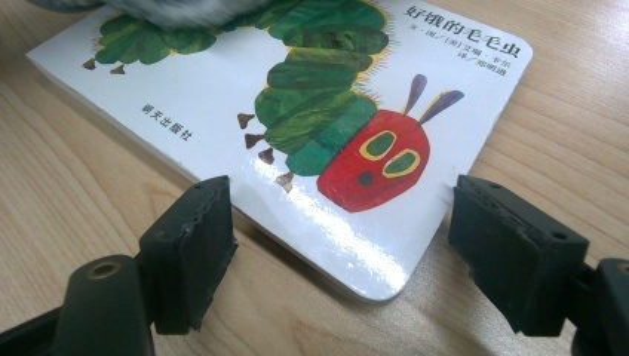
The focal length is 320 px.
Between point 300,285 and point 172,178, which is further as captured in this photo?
point 172,178

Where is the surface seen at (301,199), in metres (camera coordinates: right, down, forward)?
(-0.004, 0.007, 0.102)

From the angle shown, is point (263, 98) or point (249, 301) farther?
point (263, 98)

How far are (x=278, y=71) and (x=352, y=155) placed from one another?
0.158 ft

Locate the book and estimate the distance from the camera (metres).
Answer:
[312, 126], 0.115 metres

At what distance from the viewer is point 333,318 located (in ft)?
0.310

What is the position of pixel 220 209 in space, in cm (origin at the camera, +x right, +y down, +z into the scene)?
(-2.4, 0.8, 8.1)

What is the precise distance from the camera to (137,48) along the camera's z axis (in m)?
0.139

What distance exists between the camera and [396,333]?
0.092 meters

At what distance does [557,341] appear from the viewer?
79 millimetres

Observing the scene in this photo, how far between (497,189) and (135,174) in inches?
4.82

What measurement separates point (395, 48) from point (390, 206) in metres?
0.073

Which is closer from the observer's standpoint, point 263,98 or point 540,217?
point 540,217

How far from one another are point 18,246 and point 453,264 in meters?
0.147

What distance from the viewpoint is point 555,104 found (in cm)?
13.1

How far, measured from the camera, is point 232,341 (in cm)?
9.3

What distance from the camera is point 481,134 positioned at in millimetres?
112

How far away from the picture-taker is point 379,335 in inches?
3.60
